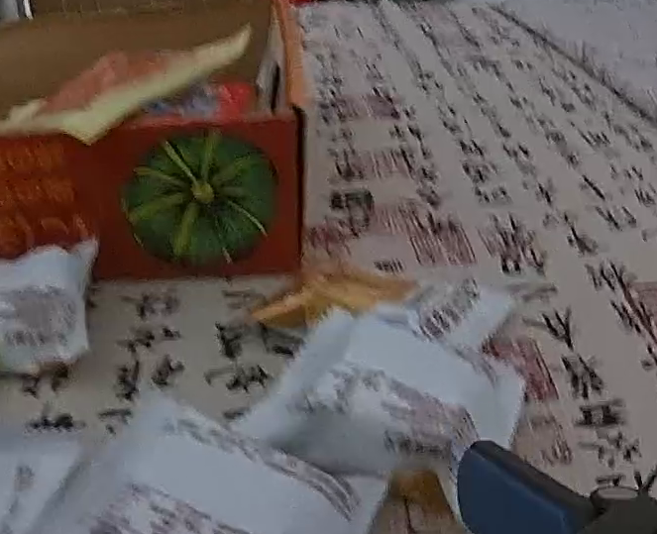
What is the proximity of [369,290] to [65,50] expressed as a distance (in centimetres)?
29.7

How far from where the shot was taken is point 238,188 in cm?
27.3

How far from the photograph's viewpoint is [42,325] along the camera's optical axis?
240mm

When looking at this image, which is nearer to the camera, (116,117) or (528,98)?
(116,117)

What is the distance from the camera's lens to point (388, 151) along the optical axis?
0.408 m

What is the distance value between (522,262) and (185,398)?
6.10 inches

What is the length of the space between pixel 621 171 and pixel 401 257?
0.535 ft

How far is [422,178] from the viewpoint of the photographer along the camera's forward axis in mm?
376

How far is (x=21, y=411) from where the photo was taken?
0.227 meters

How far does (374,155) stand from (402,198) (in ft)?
0.180

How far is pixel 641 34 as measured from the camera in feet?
2.074

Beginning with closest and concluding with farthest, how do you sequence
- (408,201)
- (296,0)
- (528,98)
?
1. (408,201)
2. (528,98)
3. (296,0)

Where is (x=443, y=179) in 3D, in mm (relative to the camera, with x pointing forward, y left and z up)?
(376, -60, 44)

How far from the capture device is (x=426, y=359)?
0.210 metres

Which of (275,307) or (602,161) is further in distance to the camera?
(602,161)

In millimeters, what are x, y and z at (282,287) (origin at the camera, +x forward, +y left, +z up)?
(291, 18, -8)

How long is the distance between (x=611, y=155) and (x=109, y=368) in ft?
1.019

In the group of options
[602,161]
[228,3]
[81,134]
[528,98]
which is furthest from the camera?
[528,98]

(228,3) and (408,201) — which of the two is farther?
(228,3)

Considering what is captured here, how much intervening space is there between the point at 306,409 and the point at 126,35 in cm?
34.4

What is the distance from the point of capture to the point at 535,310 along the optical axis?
0.278m

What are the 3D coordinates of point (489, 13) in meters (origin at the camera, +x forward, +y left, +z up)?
(0.725, -0.172, 0.261)

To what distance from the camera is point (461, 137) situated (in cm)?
42.7
